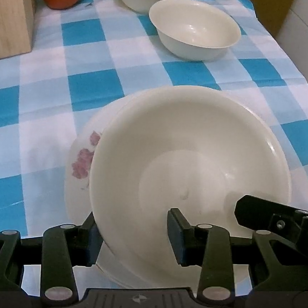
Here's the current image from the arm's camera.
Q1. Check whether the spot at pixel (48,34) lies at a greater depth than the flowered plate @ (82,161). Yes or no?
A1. yes

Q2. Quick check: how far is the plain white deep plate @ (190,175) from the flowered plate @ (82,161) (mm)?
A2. approximately 83 millimeters

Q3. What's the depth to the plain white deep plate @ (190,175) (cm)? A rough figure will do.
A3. approximately 17 centimeters

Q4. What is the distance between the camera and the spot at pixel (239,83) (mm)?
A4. approximately 312 millimeters

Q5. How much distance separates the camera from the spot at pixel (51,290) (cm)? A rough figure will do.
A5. approximately 6 centimeters

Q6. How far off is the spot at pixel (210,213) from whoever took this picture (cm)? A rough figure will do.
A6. approximately 17 centimeters

